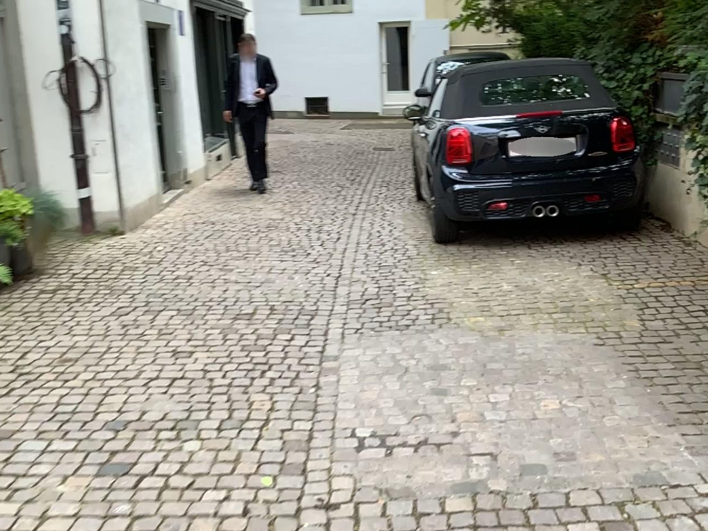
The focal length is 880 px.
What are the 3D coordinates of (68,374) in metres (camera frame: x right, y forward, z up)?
(-1.38, 4.30, -0.53)

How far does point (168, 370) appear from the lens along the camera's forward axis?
171 inches

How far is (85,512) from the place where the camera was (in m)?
2.99

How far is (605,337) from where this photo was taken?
14.9 feet

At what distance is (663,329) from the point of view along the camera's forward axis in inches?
181

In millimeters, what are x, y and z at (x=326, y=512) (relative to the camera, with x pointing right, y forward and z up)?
(-91, 2943, -823)

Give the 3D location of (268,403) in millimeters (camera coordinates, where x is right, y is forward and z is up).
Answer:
(-377, 3893, -609)

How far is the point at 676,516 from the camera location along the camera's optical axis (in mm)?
2756

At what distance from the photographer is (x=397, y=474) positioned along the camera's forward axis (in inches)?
125

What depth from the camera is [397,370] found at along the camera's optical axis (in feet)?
13.8

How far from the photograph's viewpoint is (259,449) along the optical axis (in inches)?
135

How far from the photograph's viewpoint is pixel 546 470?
3126 millimetres
